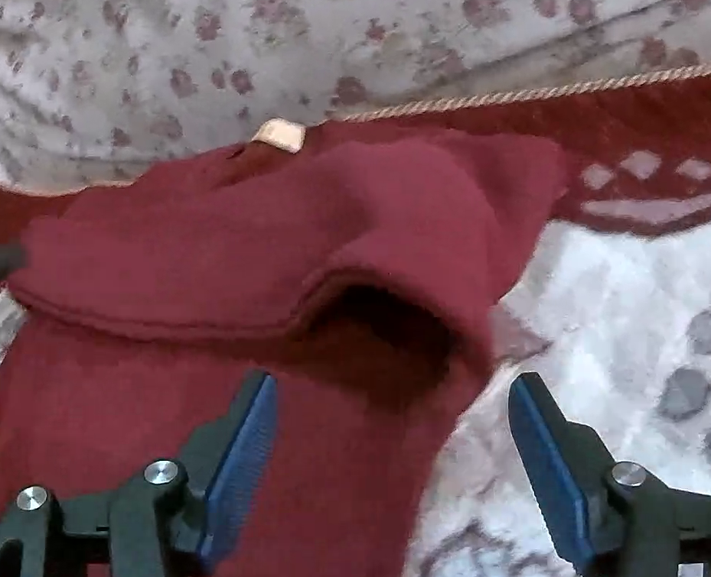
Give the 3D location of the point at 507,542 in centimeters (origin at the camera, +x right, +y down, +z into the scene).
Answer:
(5.0, 8.9, 13.9)

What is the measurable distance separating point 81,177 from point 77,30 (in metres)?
0.178

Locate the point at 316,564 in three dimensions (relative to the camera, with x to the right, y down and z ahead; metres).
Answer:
(-0.016, 0.098, 0.147)

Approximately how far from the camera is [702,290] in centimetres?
16.1

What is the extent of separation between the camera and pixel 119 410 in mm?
229

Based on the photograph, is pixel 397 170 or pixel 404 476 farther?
pixel 397 170

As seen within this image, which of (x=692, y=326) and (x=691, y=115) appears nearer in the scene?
(x=692, y=326)

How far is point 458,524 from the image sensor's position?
149mm

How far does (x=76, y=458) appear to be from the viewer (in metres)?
0.218

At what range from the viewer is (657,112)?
0.764 ft

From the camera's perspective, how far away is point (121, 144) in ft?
1.422

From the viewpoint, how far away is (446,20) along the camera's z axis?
0.270 m

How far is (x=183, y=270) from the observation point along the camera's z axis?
25.3 centimetres

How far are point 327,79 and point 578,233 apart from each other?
219 mm

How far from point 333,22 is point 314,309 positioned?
0.225 metres

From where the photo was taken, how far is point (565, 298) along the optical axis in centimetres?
18.8

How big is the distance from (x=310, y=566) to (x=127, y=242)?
23.3 cm

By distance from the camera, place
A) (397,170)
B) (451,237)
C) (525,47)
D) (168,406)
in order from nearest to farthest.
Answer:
(451,237) < (397,170) < (168,406) < (525,47)

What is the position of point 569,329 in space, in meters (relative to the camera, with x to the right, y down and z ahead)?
(0.087, 0.018, 0.179)

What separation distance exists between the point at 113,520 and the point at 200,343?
0.171 m

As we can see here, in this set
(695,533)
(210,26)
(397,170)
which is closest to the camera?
(695,533)

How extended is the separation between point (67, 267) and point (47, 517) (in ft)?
0.903
